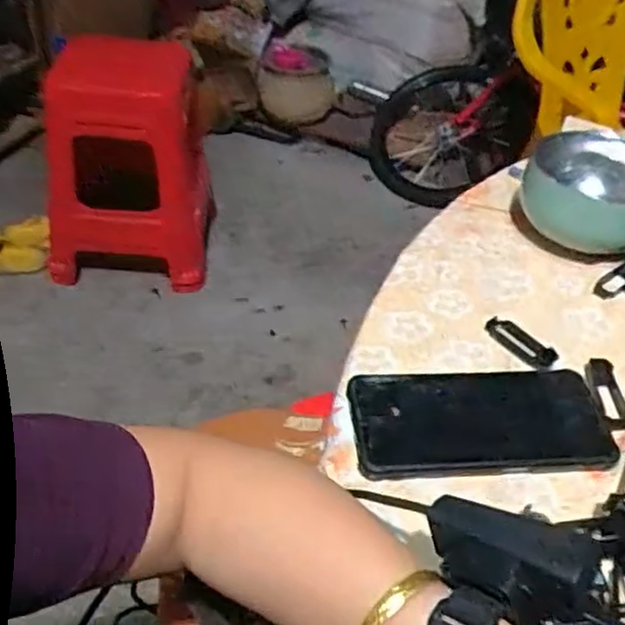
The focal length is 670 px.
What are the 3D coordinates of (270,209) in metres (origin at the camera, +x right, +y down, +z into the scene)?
(-0.123, -0.300, 1.947)

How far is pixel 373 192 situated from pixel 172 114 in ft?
2.728

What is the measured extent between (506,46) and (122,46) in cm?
115.9

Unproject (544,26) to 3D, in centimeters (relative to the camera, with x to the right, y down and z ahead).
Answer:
(53.9, -66.6, 156.0)

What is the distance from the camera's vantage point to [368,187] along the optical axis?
2112mm

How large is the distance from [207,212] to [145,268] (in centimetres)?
27.3

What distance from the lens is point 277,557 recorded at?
1.067 ft

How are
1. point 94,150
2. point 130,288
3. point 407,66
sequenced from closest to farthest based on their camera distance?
1. point 94,150
2. point 130,288
3. point 407,66

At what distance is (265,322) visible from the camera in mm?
1638

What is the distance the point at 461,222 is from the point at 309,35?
6.052 feet

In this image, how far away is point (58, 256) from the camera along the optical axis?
1623 mm

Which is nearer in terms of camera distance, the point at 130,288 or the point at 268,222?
the point at 130,288

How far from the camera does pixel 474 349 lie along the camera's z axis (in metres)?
0.493

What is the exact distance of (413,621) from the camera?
278 mm

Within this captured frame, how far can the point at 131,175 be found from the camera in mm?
1494

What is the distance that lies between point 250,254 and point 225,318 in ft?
0.795

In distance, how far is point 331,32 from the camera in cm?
222.9

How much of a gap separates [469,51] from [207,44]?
2.890ft

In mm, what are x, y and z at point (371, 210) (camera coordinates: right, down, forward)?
(178, -309, 2028)

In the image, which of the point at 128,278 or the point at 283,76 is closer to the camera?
the point at 128,278

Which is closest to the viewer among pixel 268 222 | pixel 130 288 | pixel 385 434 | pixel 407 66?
pixel 385 434

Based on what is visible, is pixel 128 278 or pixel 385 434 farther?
pixel 128 278

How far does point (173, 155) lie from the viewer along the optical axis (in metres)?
1.467
